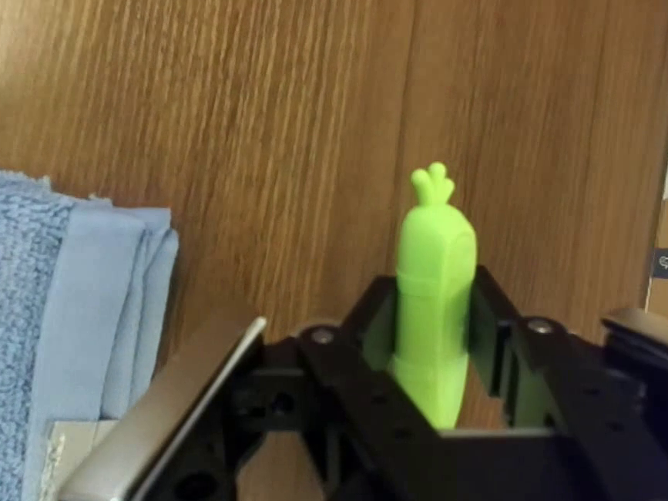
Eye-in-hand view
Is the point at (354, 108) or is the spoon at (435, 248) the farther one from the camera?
The point at (354, 108) is farther.
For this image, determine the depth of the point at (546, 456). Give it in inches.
I'd estimate 3.6 in.
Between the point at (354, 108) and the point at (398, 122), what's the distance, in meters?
They're about 0.020 m apart.
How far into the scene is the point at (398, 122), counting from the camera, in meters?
Looks like 0.218 m.
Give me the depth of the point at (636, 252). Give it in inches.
It's about 10.8 in away.
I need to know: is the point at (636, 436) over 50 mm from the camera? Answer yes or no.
Yes
